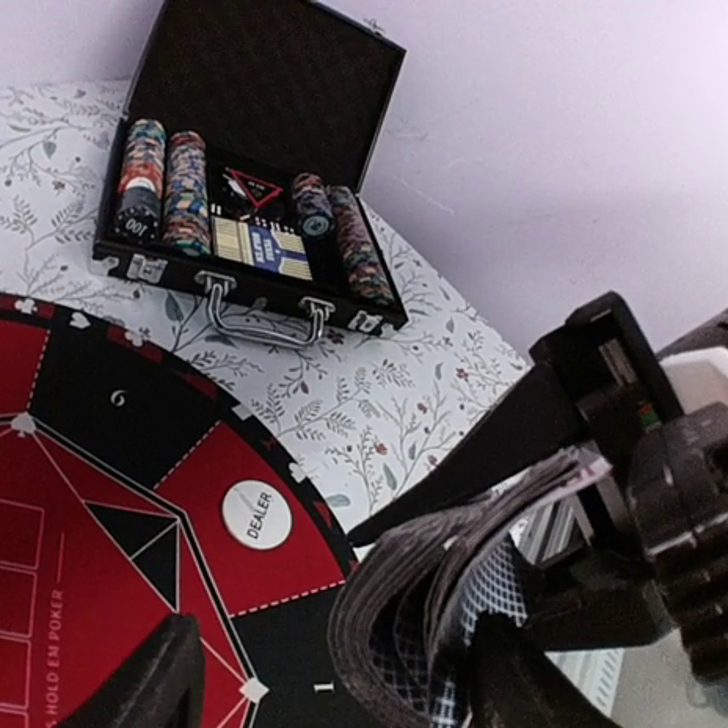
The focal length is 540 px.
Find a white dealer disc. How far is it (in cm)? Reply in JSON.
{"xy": [256, 513], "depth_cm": 33.2}
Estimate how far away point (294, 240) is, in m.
0.500
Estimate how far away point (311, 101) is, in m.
0.561
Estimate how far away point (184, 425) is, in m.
0.343
